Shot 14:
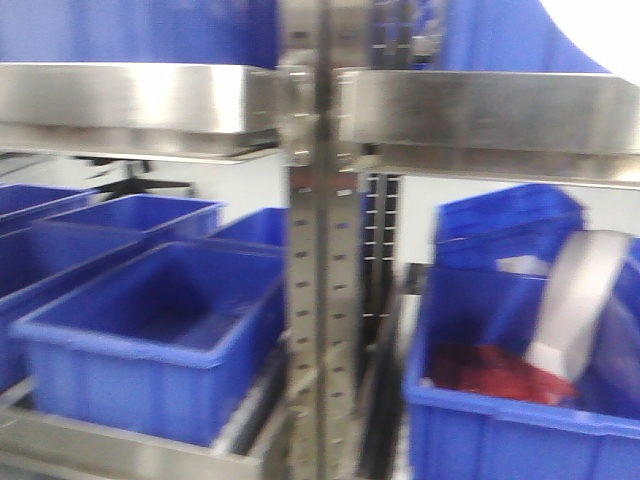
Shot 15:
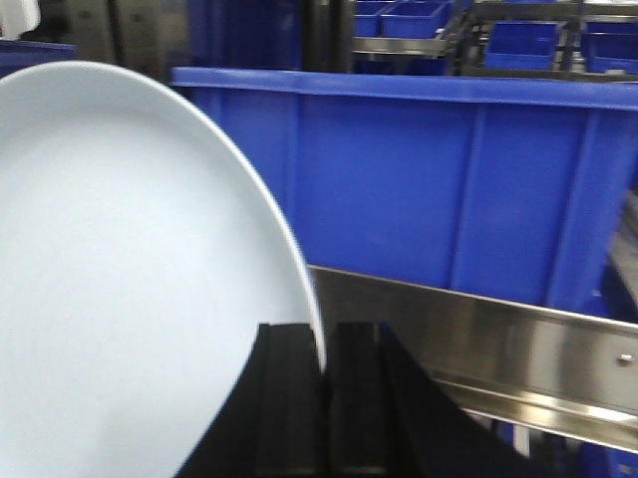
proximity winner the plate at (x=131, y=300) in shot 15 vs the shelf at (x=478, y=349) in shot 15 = The plate.
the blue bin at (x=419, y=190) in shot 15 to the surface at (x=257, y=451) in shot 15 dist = 28.6 centimetres.
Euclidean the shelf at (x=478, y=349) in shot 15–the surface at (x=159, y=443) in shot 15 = 25.9 centimetres.
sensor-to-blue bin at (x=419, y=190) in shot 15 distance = 34.3 centimetres.
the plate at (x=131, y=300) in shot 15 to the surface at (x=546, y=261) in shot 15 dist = 27.0 centimetres.
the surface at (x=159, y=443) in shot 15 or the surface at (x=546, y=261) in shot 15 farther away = The surface at (x=546, y=261) in shot 15.
